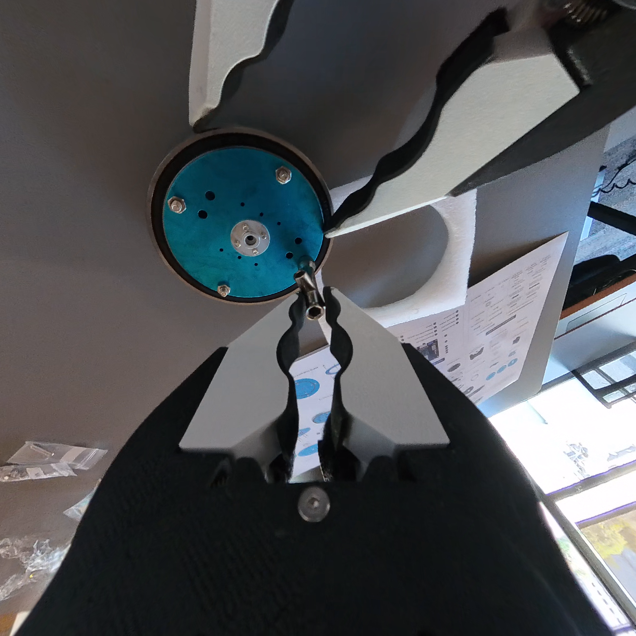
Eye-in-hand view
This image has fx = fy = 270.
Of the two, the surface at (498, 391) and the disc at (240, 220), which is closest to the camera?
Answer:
the disc at (240, 220)
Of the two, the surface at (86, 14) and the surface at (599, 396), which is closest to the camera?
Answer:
the surface at (86, 14)
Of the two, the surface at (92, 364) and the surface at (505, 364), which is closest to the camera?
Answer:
the surface at (92, 364)
